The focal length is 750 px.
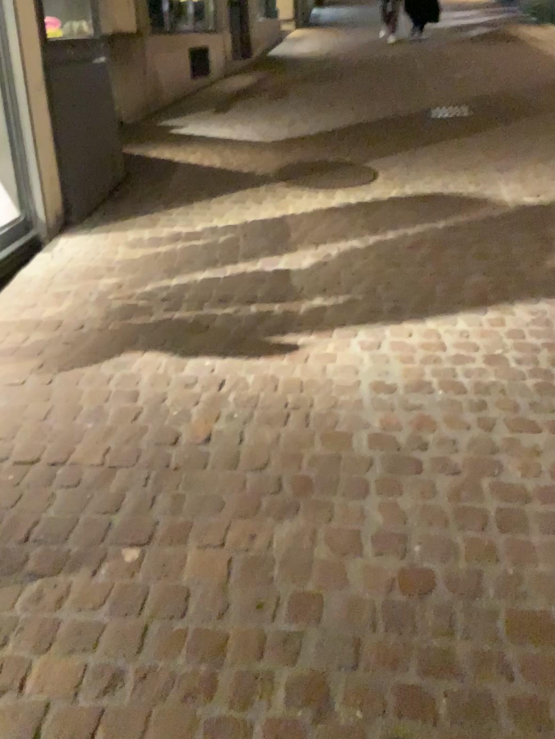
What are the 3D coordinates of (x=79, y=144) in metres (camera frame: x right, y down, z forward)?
(-1.14, -1.30, 4.27)

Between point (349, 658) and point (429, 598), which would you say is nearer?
point (349, 658)

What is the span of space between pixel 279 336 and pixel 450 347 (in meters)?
0.66

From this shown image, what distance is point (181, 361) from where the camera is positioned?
9.07ft

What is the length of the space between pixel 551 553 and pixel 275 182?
3.45 metres

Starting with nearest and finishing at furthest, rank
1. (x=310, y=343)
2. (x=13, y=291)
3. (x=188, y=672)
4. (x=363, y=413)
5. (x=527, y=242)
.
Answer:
(x=188, y=672) → (x=363, y=413) → (x=310, y=343) → (x=13, y=291) → (x=527, y=242)

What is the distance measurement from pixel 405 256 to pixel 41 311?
5.68 feet

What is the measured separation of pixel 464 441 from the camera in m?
2.30

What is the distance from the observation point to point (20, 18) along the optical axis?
11.7ft

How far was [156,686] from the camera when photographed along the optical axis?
5.13 ft

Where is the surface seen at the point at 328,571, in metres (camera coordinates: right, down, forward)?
(0.12, 0.49, 1.84)

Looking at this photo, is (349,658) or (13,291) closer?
(349,658)

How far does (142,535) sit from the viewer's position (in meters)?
1.96

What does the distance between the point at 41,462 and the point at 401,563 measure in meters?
1.11

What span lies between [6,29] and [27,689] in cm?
314

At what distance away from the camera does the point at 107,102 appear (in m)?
4.60

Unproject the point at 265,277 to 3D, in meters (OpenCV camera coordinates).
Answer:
(-0.06, -0.43, 3.47)

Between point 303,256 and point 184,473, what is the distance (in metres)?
1.77

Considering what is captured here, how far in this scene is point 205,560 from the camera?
188cm

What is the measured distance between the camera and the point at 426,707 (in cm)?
151

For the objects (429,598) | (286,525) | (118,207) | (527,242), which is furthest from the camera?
(118,207)

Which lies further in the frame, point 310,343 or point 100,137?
point 100,137

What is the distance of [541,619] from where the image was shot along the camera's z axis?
168cm
